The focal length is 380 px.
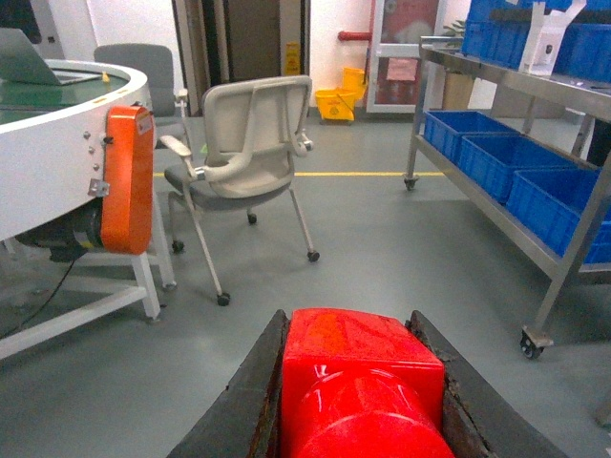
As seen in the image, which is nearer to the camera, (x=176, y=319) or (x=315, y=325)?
(x=315, y=325)

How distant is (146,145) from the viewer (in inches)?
46.28

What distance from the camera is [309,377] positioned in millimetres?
75

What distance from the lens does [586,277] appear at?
48.04 inches

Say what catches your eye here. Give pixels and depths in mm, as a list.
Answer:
- red block (362,383): 71 mm

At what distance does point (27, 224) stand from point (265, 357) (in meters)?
1.09

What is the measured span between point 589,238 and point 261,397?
1.35 m

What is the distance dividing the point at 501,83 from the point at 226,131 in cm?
110.3

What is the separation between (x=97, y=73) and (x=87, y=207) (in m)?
0.97

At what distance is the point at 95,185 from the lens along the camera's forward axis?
1.08 m

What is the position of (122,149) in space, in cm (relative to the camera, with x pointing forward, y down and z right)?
(110.0, -25.9, -53.7)

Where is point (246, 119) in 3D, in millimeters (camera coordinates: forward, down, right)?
(1308, -409, -216)

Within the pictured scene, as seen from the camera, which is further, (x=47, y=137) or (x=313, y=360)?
(x=47, y=137)

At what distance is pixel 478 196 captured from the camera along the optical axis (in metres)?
1.70

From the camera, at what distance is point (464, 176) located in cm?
183.9

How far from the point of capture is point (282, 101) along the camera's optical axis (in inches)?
53.38

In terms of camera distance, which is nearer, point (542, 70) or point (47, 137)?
point (47, 137)

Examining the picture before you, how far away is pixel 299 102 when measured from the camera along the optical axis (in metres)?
1.42
